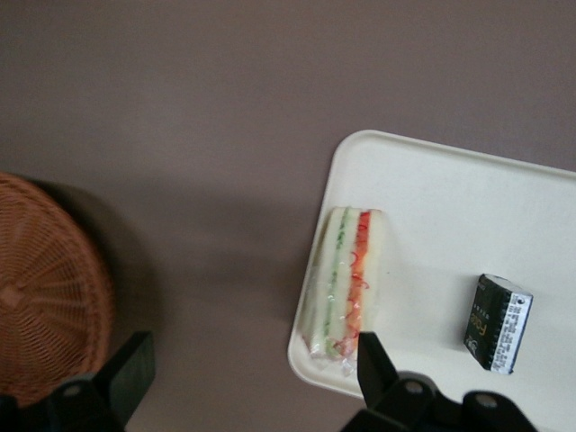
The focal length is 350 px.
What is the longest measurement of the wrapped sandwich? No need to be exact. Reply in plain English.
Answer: Tip to tip, the wrapped sandwich measures about 15cm.
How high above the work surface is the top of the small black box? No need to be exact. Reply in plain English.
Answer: Measured up from the work surface, the highest point of the small black box is at 6cm.
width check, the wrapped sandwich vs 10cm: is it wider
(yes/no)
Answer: no
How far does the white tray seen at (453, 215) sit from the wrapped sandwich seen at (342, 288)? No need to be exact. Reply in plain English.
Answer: From the wrapped sandwich seen at (342, 288) to the white tray seen at (453, 215) it is 13cm.
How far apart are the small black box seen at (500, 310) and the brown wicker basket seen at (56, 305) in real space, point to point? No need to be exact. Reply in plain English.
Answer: The straight-line distance between the small black box seen at (500, 310) and the brown wicker basket seen at (56, 305) is 46cm.
